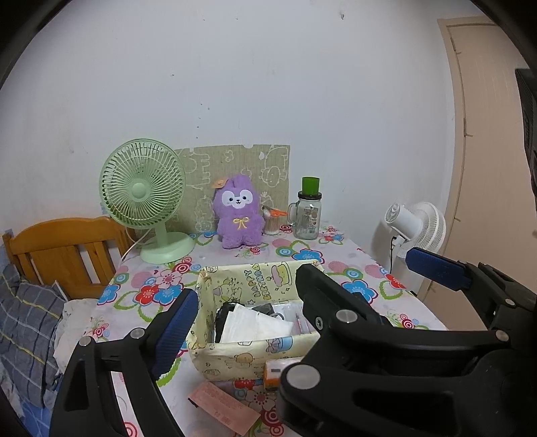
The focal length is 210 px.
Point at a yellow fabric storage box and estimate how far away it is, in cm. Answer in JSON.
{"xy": [232, 353], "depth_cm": 18.4}
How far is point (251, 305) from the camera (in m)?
0.35
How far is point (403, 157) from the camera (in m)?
0.76
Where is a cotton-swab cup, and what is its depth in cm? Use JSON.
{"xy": [272, 222], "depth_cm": 64.4}
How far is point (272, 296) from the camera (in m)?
0.35
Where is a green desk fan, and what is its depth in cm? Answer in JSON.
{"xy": [148, 198], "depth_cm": 39.0}
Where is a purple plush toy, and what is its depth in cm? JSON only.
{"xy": [238, 212], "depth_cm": 56.9}
